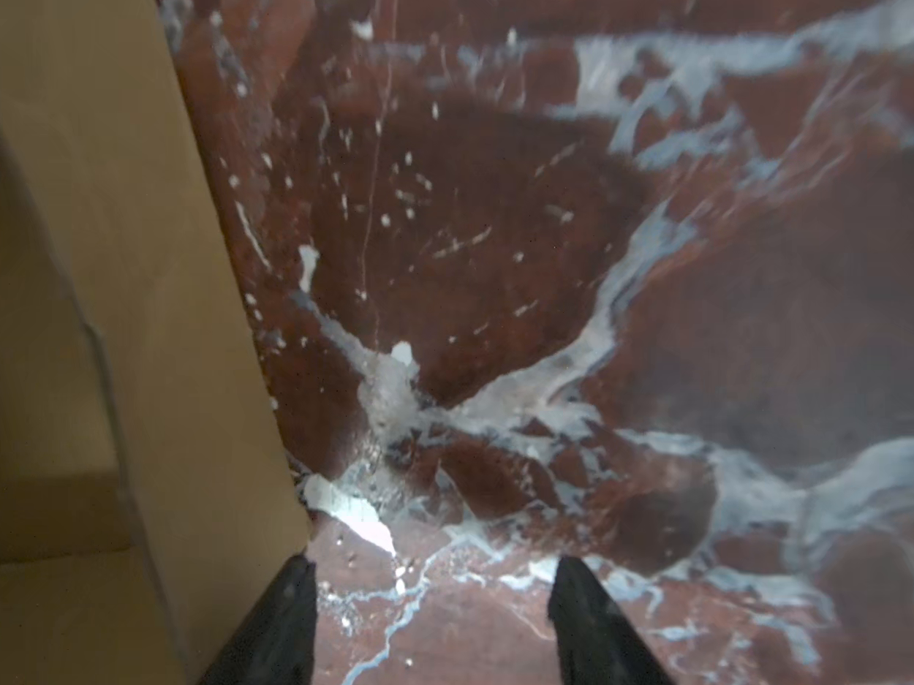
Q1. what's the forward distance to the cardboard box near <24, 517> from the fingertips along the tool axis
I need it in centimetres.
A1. Around 3.8 centimetres

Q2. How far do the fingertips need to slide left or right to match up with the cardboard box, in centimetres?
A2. Left by 11.9 centimetres

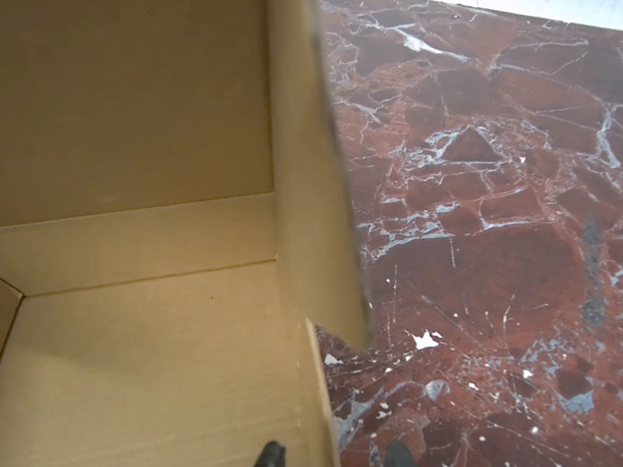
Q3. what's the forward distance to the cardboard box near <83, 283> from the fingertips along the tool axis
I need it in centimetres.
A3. Around 9.5 centimetres

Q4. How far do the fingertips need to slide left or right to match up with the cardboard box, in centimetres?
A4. Left by 12.8 centimetres

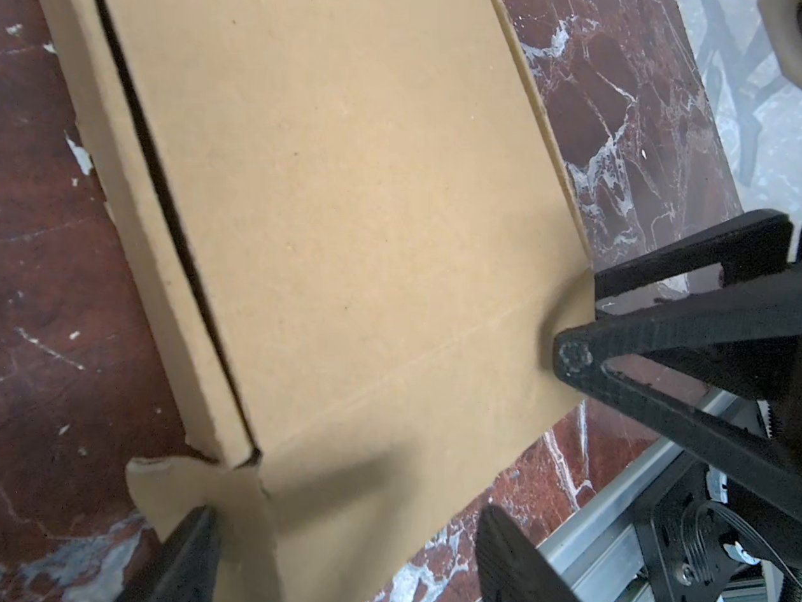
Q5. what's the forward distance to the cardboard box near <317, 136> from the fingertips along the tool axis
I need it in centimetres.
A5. Around 5.6 centimetres

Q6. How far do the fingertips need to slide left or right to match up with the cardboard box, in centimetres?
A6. Left by 0.8 centimetres

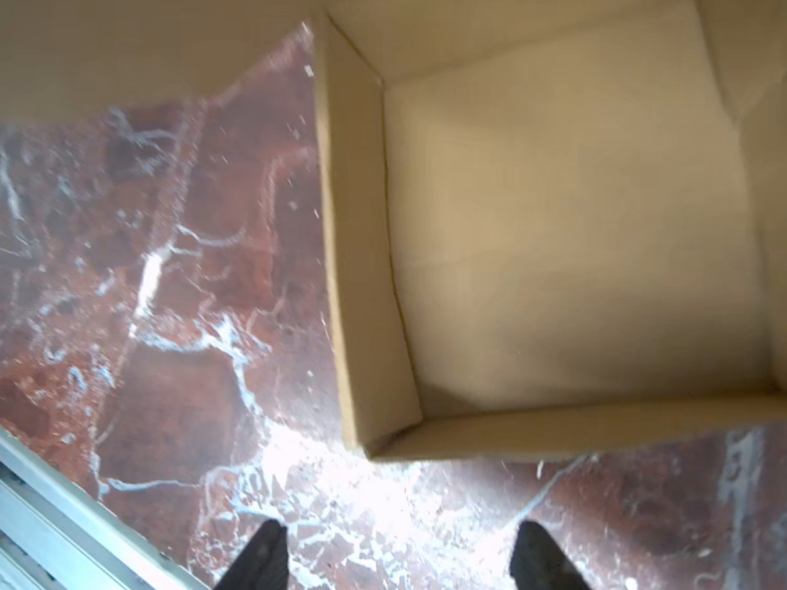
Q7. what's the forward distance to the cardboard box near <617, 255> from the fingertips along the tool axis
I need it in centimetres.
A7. Around 10.2 centimetres

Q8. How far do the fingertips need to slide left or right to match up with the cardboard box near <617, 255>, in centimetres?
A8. Right by 8.7 centimetres

